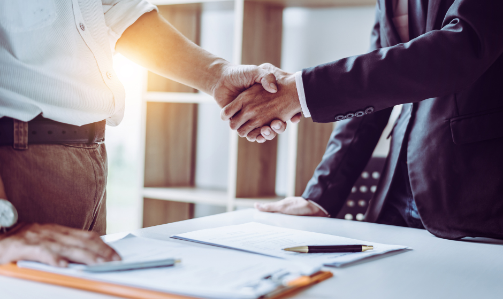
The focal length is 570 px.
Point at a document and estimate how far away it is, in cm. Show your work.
Location: (283, 240)
Opposite edges: (171, 236), (407, 248)
Apparent span = sqrt((407 - 171)**2 + (248 - 236)**2) = 236 px
Real span ~ 36.4 cm
Depth = focal length * real span / apparent span = 570 * 36.4 / 236 = 87.9 cm
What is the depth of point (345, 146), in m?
1.321
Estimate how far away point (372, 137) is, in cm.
133.5
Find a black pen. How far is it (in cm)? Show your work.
Location: (330, 248)
Opposite edges: (283, 249), (373, 247)
Apparent span = sqrt((373 - 283)**2 + (249 - 247)**2) = 90 px
Real span ~ 12.9 cm
Depth = focal length * real span / apparent span = 570 * 12.9 / 90 = 81.7 cm
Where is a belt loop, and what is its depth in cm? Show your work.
Location: (20, 135)
Opposite edges: (19, 120), (21, 149)
Apparent span = sqrt((21 - 19)**2 + (149 - 120)**2) = 29 px
Real span ~ 4.4 cm
Depth = focal length * real span / apparent span = 570 * 4.4 / 29 = 86.5 cm
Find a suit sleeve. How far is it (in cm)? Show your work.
Location: (347, 151)
Opposite edges: (325, 207), (378, 2)
Apparent span = sqrt((378 - 325)**2 + (207 - 2)**2) = 212 px
Real span ~ 48.9 cm
Depth = focal length * real span / apparent span = 570 * 48.9 / 212 = 131.5 cm
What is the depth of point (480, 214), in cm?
104.5
